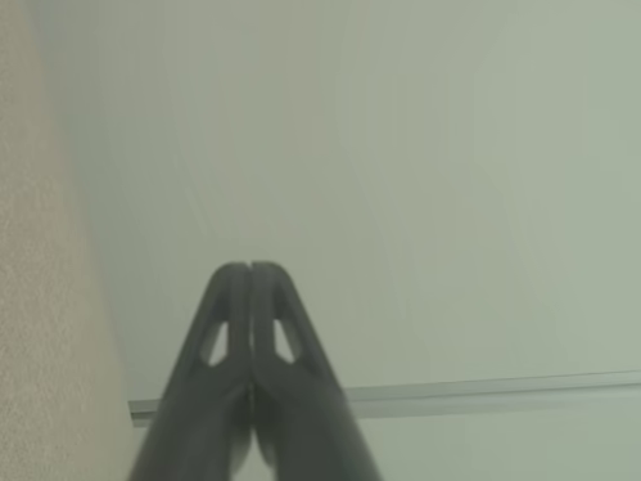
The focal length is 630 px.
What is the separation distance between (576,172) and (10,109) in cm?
67.4

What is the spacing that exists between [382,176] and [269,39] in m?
0.218

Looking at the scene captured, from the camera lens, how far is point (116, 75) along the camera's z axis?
0.681 meters

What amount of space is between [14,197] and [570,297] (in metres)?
0.769

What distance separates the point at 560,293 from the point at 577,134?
228mm

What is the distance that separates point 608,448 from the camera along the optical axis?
39.47 inches

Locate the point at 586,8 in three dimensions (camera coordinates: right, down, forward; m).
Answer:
(0.286, -0.250, 0.702)

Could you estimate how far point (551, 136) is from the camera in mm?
777

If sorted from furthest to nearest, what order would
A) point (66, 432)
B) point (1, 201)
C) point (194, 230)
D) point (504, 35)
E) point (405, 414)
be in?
point (405, 414)
point (194, 230)
point (504, 35)
point (66, 432)
point (1, 201)

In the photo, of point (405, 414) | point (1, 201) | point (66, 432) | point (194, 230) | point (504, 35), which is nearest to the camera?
point (1, 201)

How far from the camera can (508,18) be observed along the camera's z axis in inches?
27.57

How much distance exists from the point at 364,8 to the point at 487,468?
0.729 metres

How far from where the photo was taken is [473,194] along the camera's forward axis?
807mm

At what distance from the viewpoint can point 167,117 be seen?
0.714 m

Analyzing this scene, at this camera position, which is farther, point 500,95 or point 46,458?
point 500,95

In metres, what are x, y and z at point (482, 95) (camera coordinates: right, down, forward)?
(0.185, -0.165, 0.743)

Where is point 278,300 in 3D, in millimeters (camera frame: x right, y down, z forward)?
(-6, 9, 94)

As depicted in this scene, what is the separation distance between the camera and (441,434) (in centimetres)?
97.8

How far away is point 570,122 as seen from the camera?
0.768 m

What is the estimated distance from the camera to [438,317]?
900 mm

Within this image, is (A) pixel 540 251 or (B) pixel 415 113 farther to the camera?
(A) pixel 540 251

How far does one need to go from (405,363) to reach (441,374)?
0.191 ft

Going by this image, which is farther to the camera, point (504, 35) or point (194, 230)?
point (194, 230)
